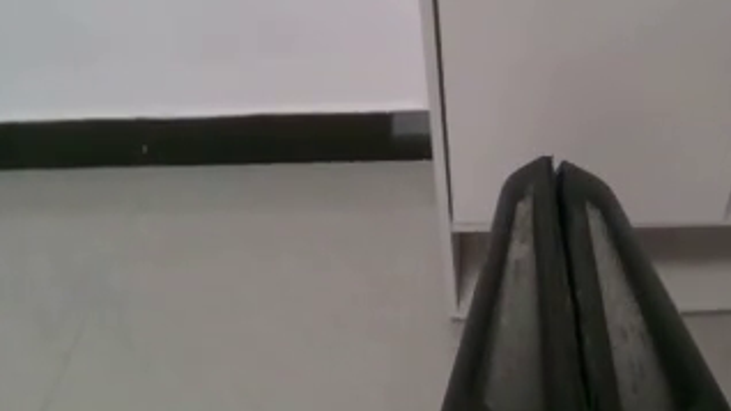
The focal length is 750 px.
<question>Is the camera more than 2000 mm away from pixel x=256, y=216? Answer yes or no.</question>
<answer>no</answer>
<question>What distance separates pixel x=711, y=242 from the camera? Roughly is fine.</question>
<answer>777 mm</answer>
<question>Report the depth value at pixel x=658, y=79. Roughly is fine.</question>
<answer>558 mm</answer>
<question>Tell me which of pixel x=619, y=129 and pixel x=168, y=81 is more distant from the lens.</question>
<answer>pixel x=168, y=81</answer>
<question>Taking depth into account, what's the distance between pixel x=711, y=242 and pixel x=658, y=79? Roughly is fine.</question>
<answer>300 mm</answer>
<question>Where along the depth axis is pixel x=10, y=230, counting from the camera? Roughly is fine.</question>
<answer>970 mm</answer>
